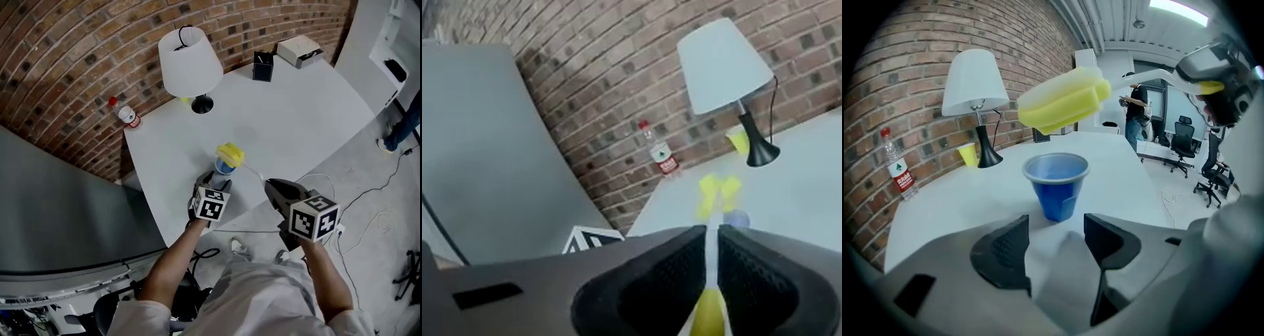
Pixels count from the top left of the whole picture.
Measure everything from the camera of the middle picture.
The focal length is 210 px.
Q: Say the depth of point x=630, y=206. Report lengths in cm. Leave out the unit.
A: 93.4
Q: Could you work out the distance between point x=626, y=59 and point x=799, y=116? Report lengths in cm. Leave out the unit.
A: 58.4
Q: At what distance from the camera does point x=626, y=59 appear? Report lengths in cm. Leave out the unit.
A: 64.6
Q: Point x=762, y=161 is how far from the camera? Report lengths in cm. Leave out the unit.
A: 44.9
Q: Where along the depth axis is point x=838, y=68, counting from the camera? Report lengths in cm. Leave out the unit.
A: 36.2
Q: which of point x=578, y=80 and point x=799, y=116 does the camera see from farther away
A: point x=578, y=80
Q: Has point x=771, y=81 got more than 70 centimetres of space between it and the camera?
A: no
Q: what is distance between point x=762, y=161 and point x=578, y=80
Report lengths in cm. Leave out the unit.
A: 67.8
